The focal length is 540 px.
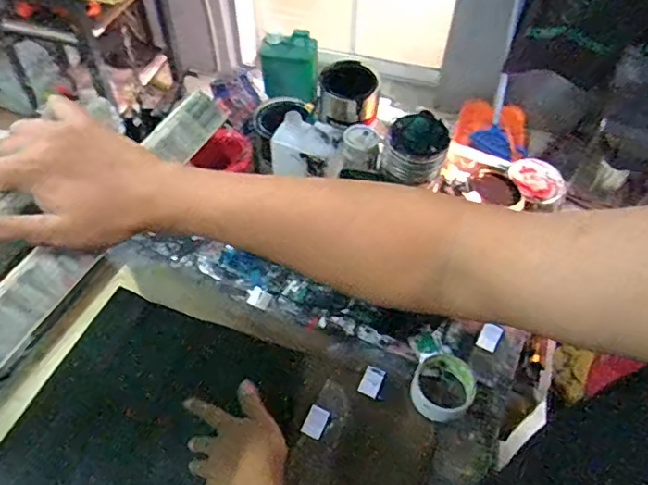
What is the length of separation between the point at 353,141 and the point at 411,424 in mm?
476

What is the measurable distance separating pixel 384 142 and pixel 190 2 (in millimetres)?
1704

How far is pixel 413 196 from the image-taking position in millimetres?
406

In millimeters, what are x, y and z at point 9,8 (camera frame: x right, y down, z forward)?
(-1063, -790, 1816)

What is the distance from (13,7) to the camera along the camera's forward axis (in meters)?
1.814

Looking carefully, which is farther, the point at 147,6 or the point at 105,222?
the point at 147,6

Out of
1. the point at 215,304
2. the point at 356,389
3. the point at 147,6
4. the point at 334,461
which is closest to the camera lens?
the point at 334,461

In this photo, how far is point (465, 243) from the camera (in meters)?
0.380

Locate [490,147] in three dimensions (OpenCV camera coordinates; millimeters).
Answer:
(749, -428, 2420)

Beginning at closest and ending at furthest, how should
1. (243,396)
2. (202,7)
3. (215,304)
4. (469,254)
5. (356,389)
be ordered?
1. (469,254)
2. (243,396)
3. (356,389)
4. (215,304)
5. (202,7)

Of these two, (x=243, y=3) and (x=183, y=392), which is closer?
(x=183, y=392)

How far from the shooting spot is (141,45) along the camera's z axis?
2.131 meters

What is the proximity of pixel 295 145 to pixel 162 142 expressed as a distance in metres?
0.323

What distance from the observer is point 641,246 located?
29.2 centimetres

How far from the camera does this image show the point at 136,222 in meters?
0.396

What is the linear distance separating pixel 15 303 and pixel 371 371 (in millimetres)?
537

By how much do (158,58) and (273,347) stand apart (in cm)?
181.6

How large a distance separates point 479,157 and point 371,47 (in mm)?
1917

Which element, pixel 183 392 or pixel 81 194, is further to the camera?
pixel 183 392

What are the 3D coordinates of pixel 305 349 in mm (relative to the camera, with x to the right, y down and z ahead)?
(-30, 167, 839)

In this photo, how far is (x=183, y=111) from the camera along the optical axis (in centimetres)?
48.4

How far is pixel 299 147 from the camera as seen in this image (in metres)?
0.767

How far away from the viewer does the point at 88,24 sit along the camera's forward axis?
1.864m
